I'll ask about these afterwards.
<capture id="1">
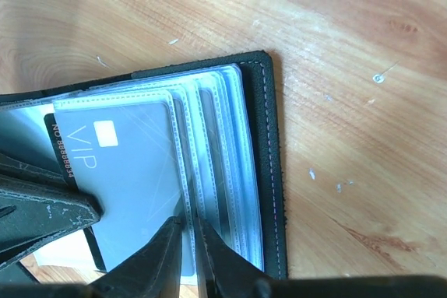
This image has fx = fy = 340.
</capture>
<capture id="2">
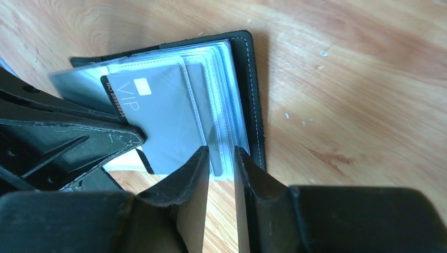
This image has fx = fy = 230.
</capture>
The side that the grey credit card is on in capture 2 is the left.
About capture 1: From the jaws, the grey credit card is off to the left as seen in the photo.
